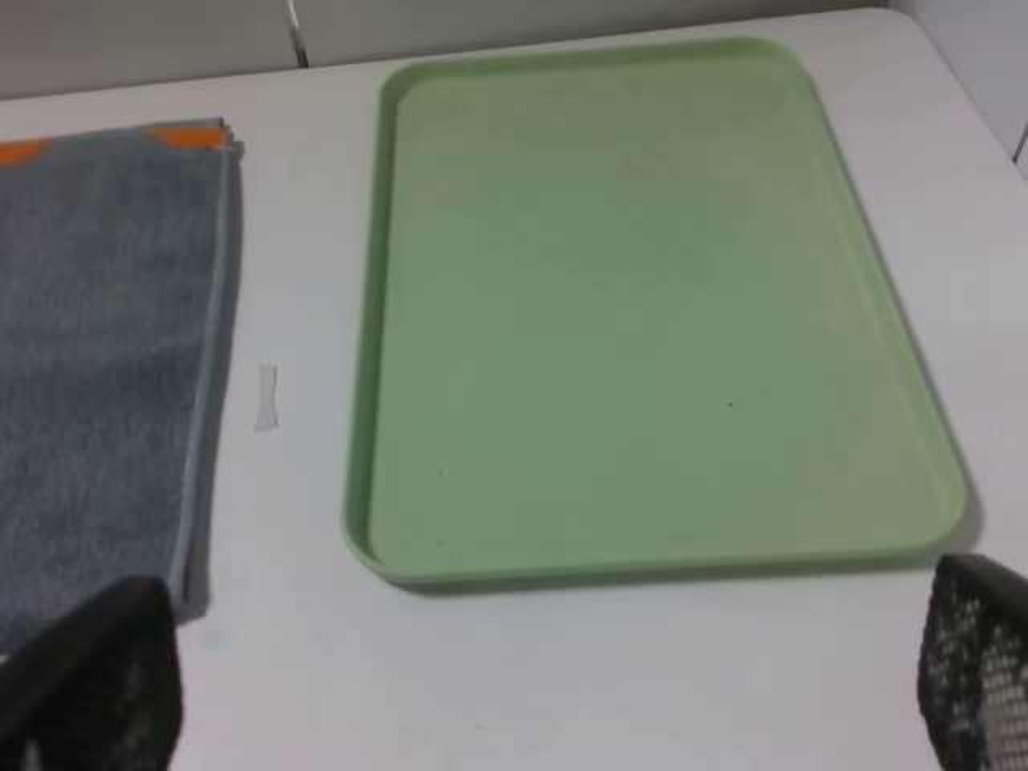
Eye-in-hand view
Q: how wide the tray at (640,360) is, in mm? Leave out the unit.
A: 266
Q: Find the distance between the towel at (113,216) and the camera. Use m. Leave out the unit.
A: 0.548
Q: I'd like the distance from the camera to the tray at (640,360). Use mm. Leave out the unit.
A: 478
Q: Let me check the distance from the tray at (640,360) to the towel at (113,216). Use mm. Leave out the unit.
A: 304
